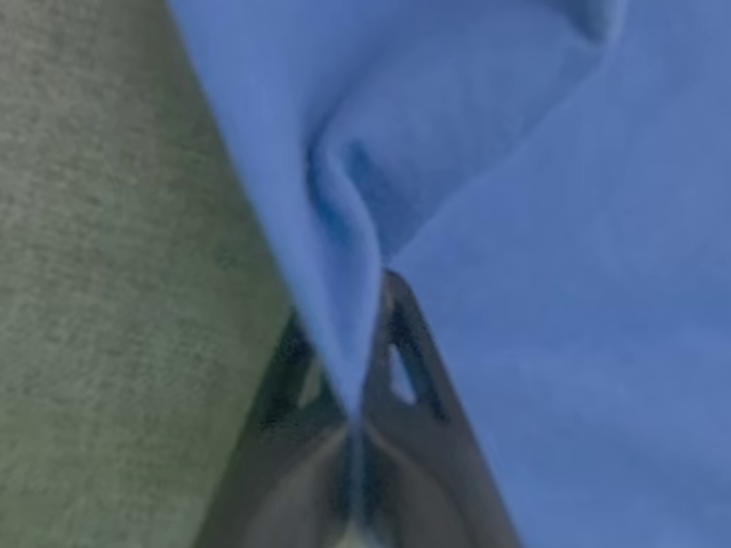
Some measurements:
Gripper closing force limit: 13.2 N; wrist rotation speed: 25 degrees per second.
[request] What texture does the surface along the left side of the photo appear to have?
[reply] Fine, woven-looking
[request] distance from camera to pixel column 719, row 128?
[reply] 12.6 cm
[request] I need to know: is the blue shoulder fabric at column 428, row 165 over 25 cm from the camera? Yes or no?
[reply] no
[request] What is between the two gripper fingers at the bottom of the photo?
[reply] A fold of blue cloth is between the two gripper fingers.
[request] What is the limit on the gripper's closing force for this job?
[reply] The gripper's closing force limit is 13.2 N.
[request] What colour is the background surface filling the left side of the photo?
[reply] The background surface is a dull greenish grey.
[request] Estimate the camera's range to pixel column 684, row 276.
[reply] 12.5 cm
